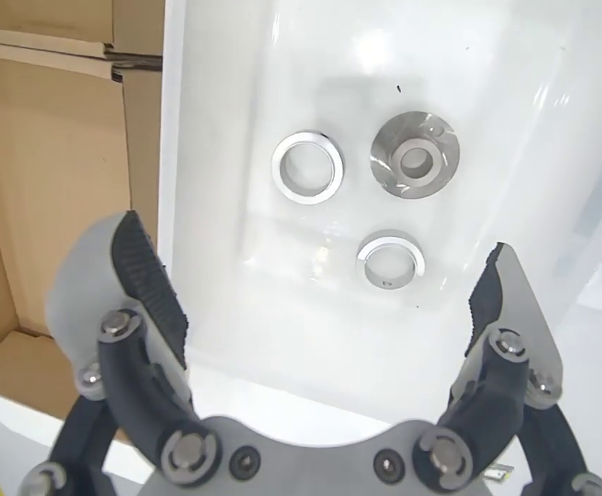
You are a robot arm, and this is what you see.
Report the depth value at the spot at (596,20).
The camera is 0.164 m from the spot at (596,20).
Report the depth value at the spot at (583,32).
The camera is 0.168 m from the spot at (583,32).
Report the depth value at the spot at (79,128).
The camera is 0.262 m from the spot at (79,128).
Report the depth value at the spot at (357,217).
The camera is 0.245 m from the spot at (357,217).
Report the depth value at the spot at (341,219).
The camera is 0.249 m from the spot at (341,219).
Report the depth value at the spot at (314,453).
The camera is 0.063 m from the spot at (314,453).
